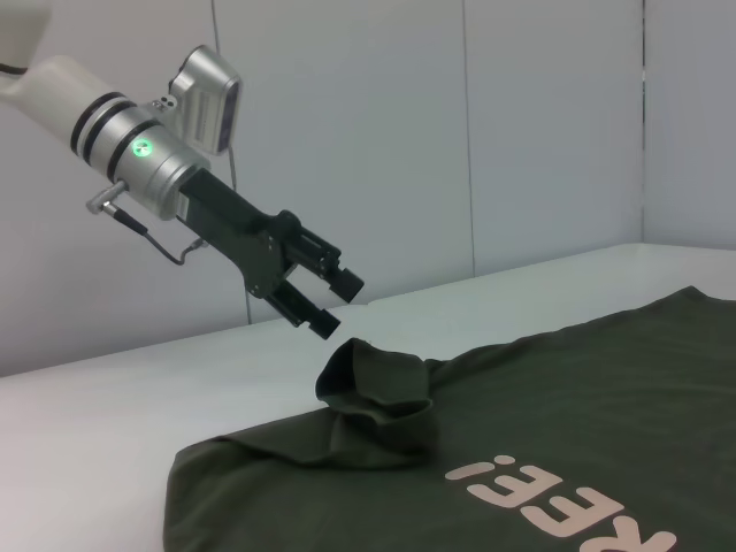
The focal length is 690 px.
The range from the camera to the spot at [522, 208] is 113.8 centimetres.
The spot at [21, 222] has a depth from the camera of 76.9 centimetres.
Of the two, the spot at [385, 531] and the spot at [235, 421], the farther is the spot at [235, 421].
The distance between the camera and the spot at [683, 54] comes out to 116.0 centimetres.
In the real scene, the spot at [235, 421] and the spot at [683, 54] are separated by 98.6 centimetres, point to point.
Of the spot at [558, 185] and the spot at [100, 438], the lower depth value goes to the spot at [100, 438].
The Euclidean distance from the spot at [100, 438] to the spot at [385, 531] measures 28.2 centimetres.
